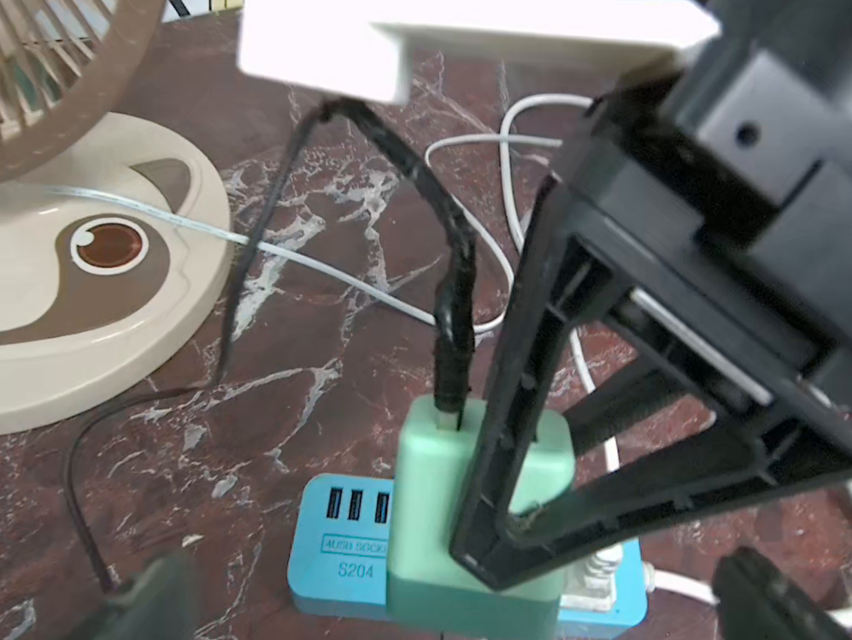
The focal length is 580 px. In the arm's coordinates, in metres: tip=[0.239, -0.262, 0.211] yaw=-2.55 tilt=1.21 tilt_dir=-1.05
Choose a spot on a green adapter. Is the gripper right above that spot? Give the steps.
Green adapter: at (433, 596)
Going straight down, the gripper lands at: (413, 639)
Gap right in the picture ≈ 0.003 m
Gap up in the picture ≈ 0.006 m
Picture right, in the arm's axes = (cos(yaw), sin(yaw)) = (cos(-2.55), sin(-2.55)) = (-0.830, -0.558)
Picture up, in the arm's axes = (-sin(yaw), cos(yaw)) = (0.558, -0.830)
Move = gap right × picture right + gap up × picture up = 0.003 × (-0.830, -0.558) + 0.006 × (0.558, -0.830) = (0.001, -0.007) m
New position = tip + move = (0.239, -0.262) + (0.001, -0.007) = (0.240, -0.269) m
Distance to move = √(0.001² + (-0.007)²) = 0.007 m
Lined up (within 0.02 m)? 0.007 < 0.02, so yes
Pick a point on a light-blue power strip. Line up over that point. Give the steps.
Light-blue power strip: at (343, 529)
Going straight down, the gripper lands at: (413, 639)
Gap right in the picture ≈ -0.019 m
Gap up in the picture ≈ 0.059 m
Picture right, in the arm's axes = (cos(yaw), sin(yaw)) = (cos(-2.55), sin(-2.55)) = (-0.830, -0.558)
Picture up, in the arm's axes = (-sin(yaw), cos(yaw)) = (0.558, -0.830)
Move = gap right × picture right + gap up × picture up = -0.019 × (-0.830, -0.558) + 0.059 × (0.558, -0.830) = (0.049, -0.038) m
New position = tip + move = (0.239, -0.262) + (0.049, -0.038) = (0.288, -0.300) m
Distance to move = √(0.049² + (-0.038)²) = 0.062 m
Lined up before moving (within 0.02 m)? 0.062 ≥ 0.02, so no
